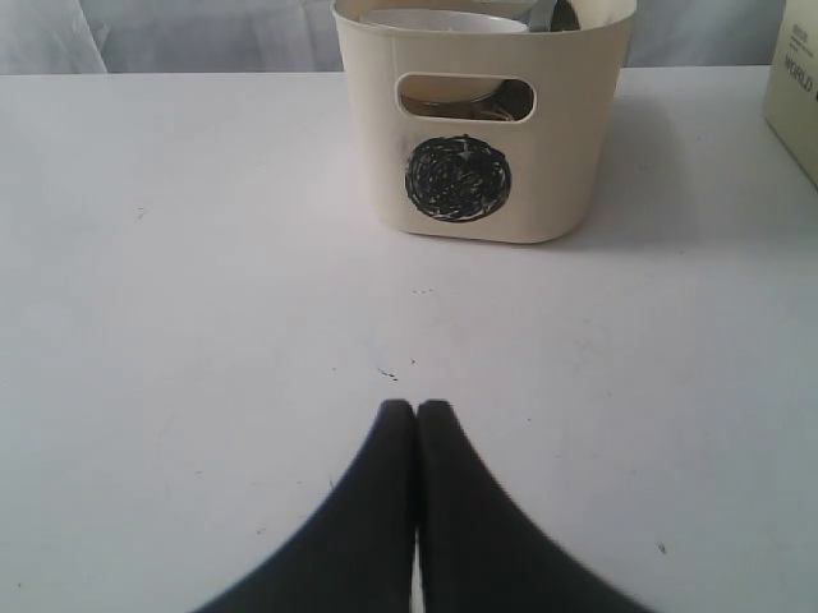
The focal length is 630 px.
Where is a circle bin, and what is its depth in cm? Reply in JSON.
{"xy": [509, 181], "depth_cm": 38.5}
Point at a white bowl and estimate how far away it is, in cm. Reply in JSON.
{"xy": [439, 90], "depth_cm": 37.7}
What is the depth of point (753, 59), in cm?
68.0
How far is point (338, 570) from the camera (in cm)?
6.6
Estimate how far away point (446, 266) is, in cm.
40.8
